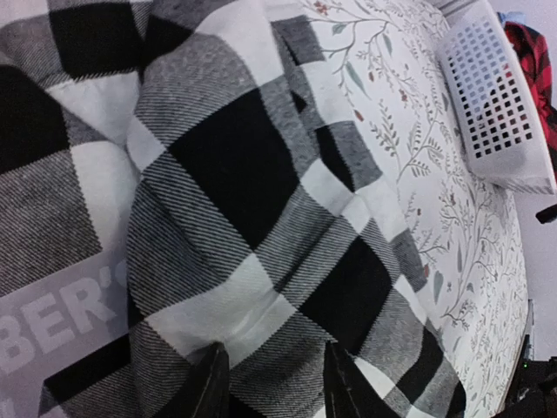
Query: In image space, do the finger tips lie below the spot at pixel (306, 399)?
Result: No
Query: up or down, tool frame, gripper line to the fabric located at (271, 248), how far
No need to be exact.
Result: Up: 3 centimetres
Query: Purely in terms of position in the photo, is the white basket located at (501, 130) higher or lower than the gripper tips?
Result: Higher
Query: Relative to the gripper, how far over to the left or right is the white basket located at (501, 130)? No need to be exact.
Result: Right: 24 centimetres
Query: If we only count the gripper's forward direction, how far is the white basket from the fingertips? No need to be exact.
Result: 20 centimetres
